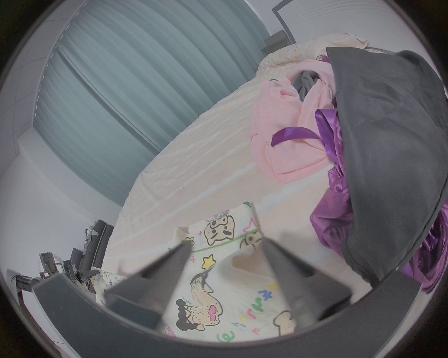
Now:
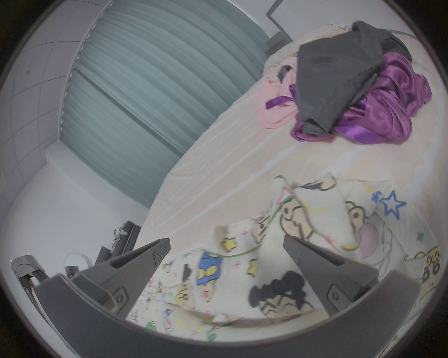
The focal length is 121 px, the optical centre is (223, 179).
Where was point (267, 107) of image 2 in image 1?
[274, 142]
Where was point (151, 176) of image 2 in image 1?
[124, 174]
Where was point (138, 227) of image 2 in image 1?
[110, 227]
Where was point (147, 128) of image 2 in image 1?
[121, 121]
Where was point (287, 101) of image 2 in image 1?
[309, 138]
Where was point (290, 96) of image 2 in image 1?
[316, 131]
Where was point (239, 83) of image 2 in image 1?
[228, 80]
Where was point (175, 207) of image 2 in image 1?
[137, 242]
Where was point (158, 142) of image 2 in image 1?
[132, 138]
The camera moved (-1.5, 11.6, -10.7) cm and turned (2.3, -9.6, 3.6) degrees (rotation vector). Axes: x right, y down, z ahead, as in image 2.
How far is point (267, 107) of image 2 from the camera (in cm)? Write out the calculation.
Match in image 1: (274, 142)
Lens distortion: too large to triangulate
Estimated depth ≈ 24.0 cm
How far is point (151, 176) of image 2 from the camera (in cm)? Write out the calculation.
Match in image 1: (124, 174)
Lens distortion: too large to triangulate
Estimated depth ≈ 171.4 cm
